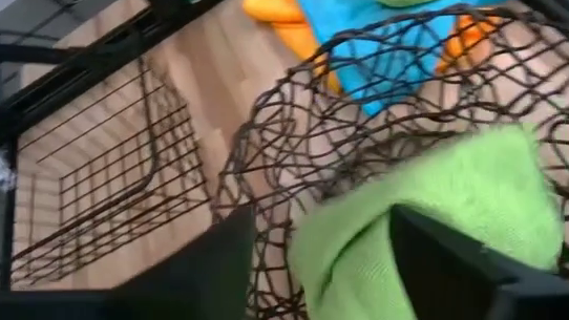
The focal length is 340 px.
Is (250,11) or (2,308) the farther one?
(250,11)

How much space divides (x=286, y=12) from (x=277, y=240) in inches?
11.74

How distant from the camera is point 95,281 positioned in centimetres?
42.1

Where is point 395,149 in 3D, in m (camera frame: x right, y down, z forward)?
(0.110, -0.010, 0.336)

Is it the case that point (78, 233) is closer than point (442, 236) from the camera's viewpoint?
No

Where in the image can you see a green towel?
(445, 203)

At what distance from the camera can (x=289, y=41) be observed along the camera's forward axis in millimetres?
441

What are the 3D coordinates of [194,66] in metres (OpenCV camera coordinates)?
(-0.133, -0.139, 0.511)

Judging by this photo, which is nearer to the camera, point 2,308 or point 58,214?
point 2,308

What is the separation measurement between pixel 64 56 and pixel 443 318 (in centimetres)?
62.9

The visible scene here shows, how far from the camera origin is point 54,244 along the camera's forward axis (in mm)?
472

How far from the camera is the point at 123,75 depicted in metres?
0.573

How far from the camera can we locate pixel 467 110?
1.014 ft

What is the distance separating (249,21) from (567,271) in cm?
46.6

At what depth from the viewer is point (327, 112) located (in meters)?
0.335

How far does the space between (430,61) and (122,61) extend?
19.45 inches

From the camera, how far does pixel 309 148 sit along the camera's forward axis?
0.370 metres

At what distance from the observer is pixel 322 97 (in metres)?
0.331
